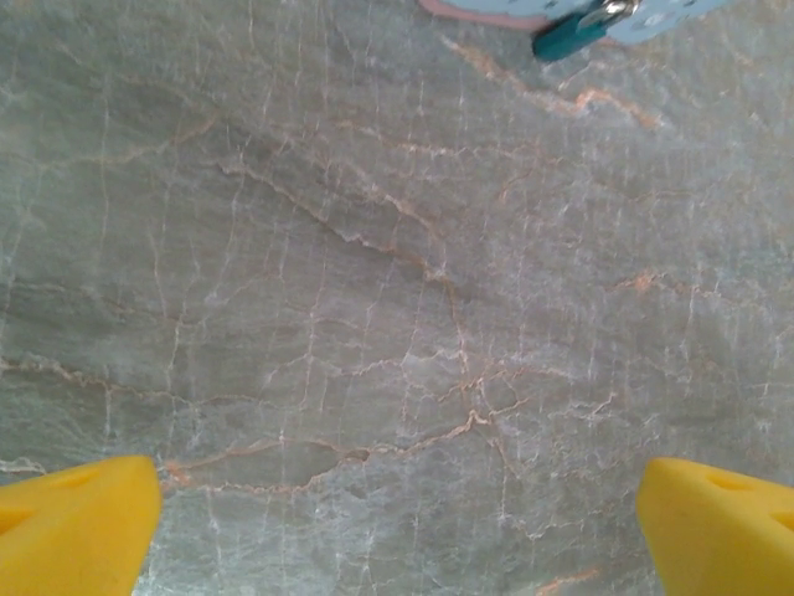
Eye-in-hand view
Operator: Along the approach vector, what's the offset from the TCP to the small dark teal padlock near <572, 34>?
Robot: 190 mm
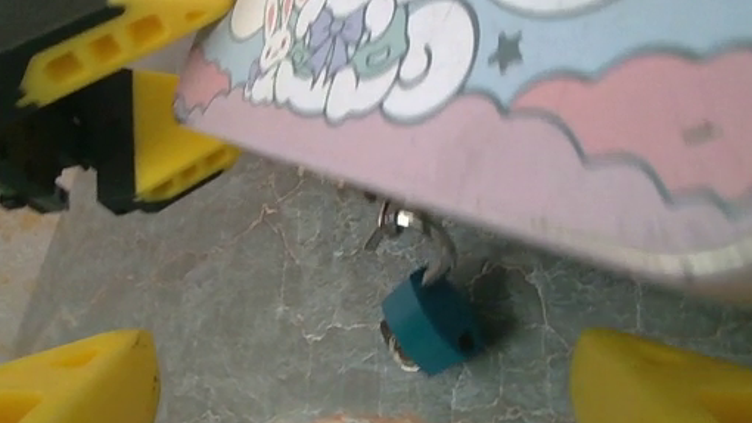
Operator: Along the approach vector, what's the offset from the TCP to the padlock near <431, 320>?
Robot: 40 mm
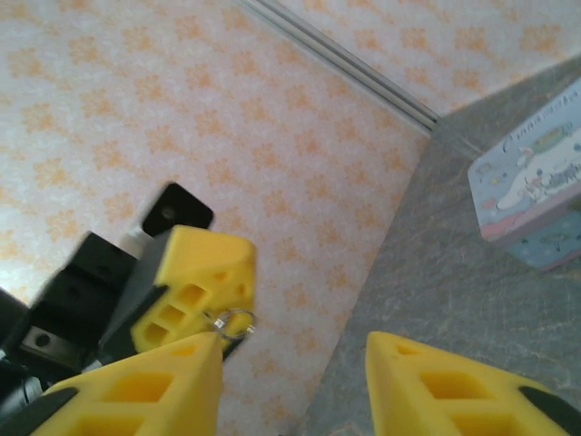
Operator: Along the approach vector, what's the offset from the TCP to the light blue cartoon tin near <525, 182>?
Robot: 255 mm
